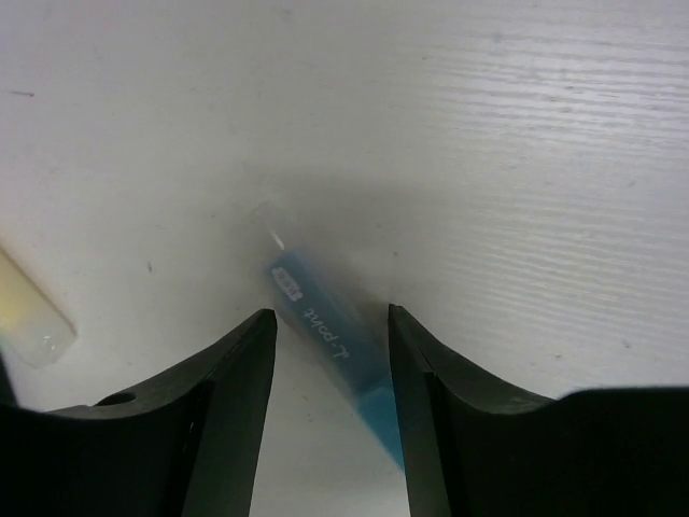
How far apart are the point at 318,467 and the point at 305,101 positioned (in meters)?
0.140

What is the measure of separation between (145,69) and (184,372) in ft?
0.381

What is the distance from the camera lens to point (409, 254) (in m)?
0.147

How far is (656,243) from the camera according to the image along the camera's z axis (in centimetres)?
13.2

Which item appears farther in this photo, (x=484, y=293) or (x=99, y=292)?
(x=99, y=292)

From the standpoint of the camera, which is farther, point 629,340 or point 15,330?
point 15,330

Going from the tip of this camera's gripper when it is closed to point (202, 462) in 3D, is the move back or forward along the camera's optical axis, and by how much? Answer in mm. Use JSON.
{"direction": "back", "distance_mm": 73}

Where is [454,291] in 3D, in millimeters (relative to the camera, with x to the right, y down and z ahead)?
(37, 10, 147)

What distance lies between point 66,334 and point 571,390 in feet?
0.661

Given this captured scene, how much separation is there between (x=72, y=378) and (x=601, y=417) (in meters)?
0.211

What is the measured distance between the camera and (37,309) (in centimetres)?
17.9

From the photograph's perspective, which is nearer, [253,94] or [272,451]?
[253,94]

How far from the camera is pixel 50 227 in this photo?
0.562 feet

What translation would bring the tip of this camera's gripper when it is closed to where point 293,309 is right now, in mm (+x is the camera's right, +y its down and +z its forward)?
(-14, -2, 4)

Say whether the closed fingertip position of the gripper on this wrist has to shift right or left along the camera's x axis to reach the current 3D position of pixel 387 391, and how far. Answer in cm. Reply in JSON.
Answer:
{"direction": "right", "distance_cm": 1.9}

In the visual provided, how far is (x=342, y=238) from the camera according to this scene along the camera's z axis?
150mm

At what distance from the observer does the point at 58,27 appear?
15.3cm

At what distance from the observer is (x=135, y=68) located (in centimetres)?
15.1

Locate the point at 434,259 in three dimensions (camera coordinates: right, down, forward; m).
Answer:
(0.030, -0.001, 0.145)

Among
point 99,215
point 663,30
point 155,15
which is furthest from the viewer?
point 99,215

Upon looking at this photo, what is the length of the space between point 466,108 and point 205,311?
0.393 ft

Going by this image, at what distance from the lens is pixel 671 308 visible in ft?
0.442

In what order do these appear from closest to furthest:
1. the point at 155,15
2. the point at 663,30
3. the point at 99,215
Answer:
the point at 663,30
the point at 155,15
the point at 99,215

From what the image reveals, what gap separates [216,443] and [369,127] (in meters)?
0.104

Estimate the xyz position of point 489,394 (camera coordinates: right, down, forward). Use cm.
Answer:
(2.5, 2.3, 7.4)

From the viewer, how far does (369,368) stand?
0.150 m

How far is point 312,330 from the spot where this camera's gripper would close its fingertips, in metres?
0.009
